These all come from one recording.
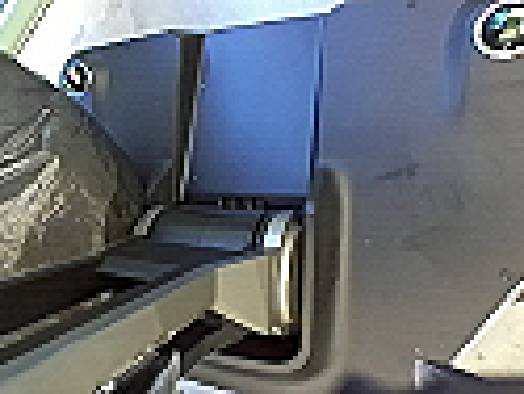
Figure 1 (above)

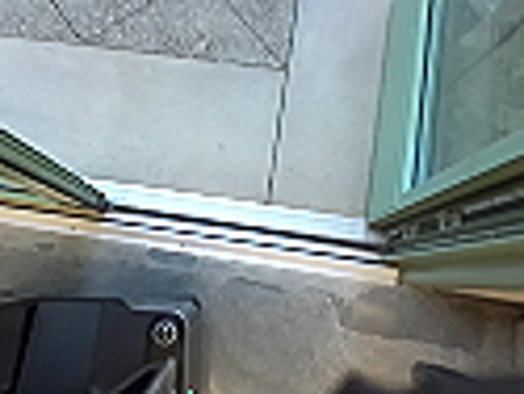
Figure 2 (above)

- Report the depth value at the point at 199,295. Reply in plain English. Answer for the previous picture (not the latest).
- It's 24.0 centimeters away.
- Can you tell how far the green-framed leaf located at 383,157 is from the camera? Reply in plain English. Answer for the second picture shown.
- That's 114.5 centimeters.
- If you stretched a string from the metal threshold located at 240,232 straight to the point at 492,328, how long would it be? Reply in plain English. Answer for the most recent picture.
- Looks like 77.9 centimeters.
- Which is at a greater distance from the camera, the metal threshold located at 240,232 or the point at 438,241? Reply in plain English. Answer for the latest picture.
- The metal threshold located at 240,232 is further.
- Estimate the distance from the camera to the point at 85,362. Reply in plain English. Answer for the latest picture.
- I'd estimate 91.6 centimeters.
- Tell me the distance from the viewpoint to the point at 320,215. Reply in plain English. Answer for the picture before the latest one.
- Depth: 40.0 centimeters.
